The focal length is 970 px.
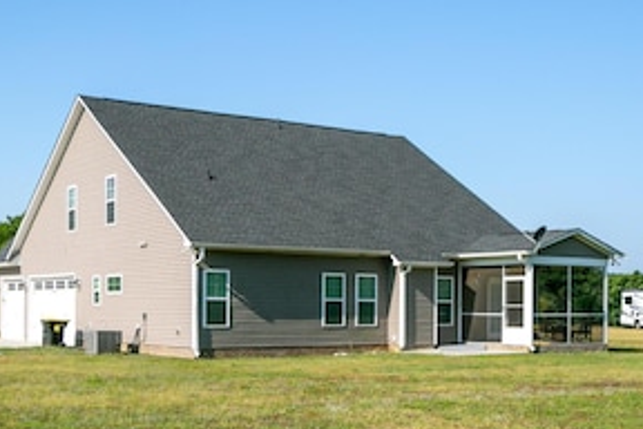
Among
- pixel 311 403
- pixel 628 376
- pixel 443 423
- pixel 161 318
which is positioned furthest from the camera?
pixel 161 318

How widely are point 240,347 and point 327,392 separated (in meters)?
9.87

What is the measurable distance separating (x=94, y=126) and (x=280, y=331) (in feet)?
29.0

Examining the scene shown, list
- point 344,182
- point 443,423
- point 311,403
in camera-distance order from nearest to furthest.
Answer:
point 443,423 < point 311,403 < point 344,182

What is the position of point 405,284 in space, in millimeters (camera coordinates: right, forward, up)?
(2476, 28858, -2099)

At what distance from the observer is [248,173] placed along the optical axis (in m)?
29.9

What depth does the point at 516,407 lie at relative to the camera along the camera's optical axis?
1441 centimetres

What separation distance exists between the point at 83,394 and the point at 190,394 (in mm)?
1761

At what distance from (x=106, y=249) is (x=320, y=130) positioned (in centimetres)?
902

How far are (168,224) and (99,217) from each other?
4788 millimetres

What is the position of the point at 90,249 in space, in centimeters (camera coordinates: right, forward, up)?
(-734, 3078, -111)

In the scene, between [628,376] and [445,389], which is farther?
[628,376]

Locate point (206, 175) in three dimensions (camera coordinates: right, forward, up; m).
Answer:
(-3.38, 28.71, 1.13)

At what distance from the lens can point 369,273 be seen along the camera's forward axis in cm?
2877

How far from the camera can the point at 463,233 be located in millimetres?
31629

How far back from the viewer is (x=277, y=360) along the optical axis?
25017mm

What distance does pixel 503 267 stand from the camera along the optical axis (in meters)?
29.6

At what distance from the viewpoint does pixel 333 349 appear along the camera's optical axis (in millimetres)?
27769

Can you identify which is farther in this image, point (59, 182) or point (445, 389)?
point (59, 182)

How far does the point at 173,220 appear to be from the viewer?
25.9 meters

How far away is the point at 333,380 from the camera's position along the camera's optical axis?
740 inches

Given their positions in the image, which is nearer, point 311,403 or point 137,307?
point 311,403

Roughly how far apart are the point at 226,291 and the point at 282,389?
9429 mm
